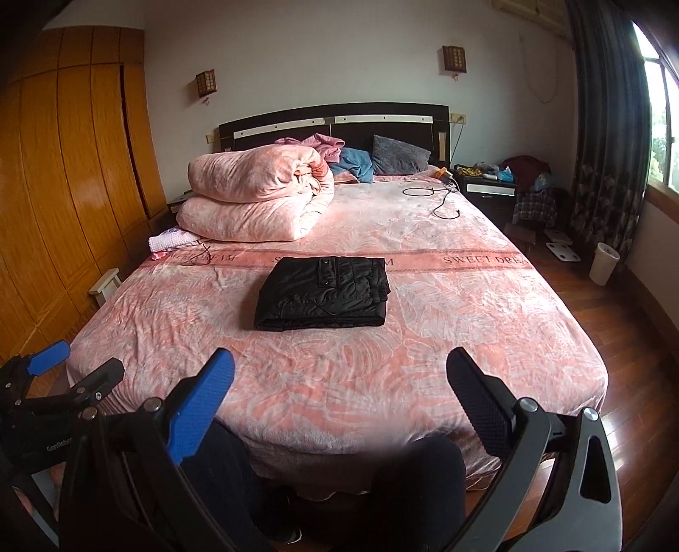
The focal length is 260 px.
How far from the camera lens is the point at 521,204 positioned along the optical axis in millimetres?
1789

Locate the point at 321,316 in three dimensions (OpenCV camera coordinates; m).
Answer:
(-0.043, 0.084, 0.581)

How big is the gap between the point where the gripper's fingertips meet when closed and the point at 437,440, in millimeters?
373

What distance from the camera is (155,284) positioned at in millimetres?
835

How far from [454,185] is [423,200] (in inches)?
18.66

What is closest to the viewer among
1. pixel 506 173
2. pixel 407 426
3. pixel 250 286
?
pixel 407 426

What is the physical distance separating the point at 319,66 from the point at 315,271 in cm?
193.8

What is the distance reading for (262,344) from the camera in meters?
0.581

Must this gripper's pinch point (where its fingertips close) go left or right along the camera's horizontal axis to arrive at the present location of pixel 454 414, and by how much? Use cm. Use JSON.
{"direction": "right", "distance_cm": 20.4}

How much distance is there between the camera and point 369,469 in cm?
42.7

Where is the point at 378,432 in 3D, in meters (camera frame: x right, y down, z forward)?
(0.066, 0.267, 0.396)

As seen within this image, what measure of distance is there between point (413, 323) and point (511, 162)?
2088 mm

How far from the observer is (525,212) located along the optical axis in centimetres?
183.5

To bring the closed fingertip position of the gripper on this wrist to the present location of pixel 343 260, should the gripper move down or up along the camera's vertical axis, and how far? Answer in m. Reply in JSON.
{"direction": "up", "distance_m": 0.083}

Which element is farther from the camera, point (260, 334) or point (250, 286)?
point (250, 286)

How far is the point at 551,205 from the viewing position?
179.6cm

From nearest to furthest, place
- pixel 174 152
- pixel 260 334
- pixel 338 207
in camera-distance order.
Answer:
pixel 260 334 < pixel 338 207 < pixel 174 152

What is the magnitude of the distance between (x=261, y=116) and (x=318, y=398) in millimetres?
2194

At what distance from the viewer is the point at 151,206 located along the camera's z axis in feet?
6.757

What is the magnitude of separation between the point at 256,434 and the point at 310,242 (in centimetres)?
73.3

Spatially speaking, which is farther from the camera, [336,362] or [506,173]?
[506,173]

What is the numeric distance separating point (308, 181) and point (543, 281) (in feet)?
3.476

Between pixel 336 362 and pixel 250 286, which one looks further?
pixel 250 286

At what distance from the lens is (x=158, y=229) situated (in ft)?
7.176

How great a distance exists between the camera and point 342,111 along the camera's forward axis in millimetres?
1780

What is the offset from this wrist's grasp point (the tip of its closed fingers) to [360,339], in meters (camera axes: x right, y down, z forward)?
(0.044, 0.100, 0.446)

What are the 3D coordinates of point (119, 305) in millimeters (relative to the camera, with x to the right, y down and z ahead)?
(-861, 103, 740)
